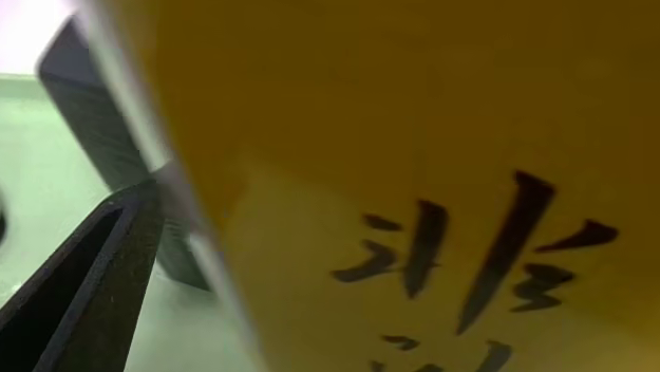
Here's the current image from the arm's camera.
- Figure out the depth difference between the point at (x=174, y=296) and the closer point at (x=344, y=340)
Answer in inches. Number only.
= 6.3
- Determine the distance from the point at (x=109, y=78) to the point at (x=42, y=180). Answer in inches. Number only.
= 5.4
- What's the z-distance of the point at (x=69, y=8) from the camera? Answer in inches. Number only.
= 13.2
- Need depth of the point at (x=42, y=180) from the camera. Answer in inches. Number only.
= 10.7
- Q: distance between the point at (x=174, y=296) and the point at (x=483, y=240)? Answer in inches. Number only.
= 7.6
